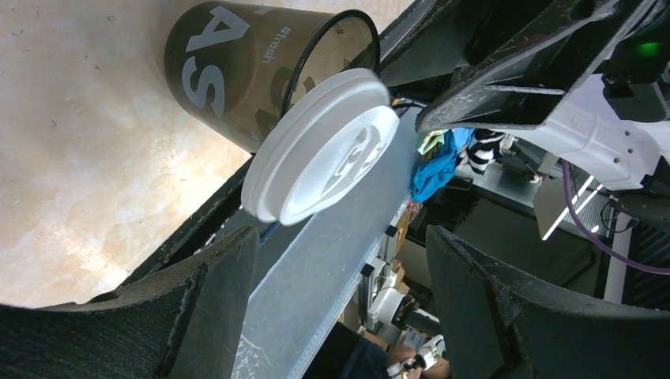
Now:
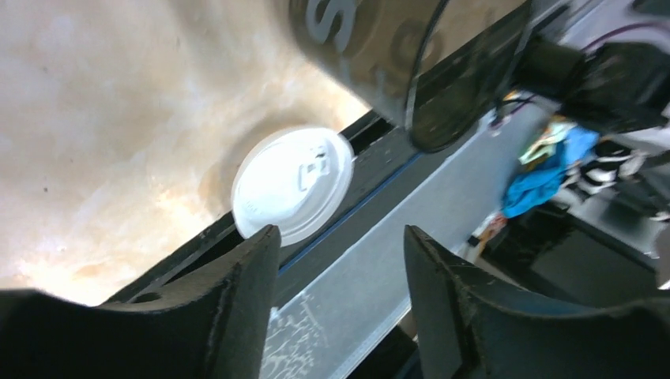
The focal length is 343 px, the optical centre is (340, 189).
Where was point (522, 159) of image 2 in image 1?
[420, 150]
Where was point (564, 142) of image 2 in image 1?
[451, 131]
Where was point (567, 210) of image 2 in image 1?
[472, 182]
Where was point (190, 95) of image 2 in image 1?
[76, 169]
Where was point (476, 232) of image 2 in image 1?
[393, 222]
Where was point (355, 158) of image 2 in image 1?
hidden
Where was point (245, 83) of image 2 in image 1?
[133, 146]
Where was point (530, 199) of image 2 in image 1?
[433, 184]
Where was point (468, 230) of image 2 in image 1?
[384, 222]
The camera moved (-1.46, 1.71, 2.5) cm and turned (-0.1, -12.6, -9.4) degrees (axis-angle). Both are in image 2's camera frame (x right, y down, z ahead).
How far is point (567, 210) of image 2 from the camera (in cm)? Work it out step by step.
In image 1: (472, 182)
Lens distortion: small
Without the rotation = (472, 182) rotated by (0.1, 12.6, 9.4) degrees = (567, 211)
Shift in y = 211 - 210 = 1 px, too small to triangulate
Estimated depth ≈ 351.5 cm
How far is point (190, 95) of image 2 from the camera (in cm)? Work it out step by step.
In image 1: (76, 169)
Lens distortion: small
Without the rotation = (76, 169) rotated by (0.1, 12.6, 9.4) degrees = (186, 139)
Shift in y = 139 - 95 = 44 px
Pixels from centre = 139 - 189 = -50 px
Depth = (focal length × move down - pixels from centre × move ahead) / shift = (343 × 1.71 - (-50) × 2.5) / 44 = (586.53 - (-125)) / 44 = 711.53 / 44 = 16.2 cm
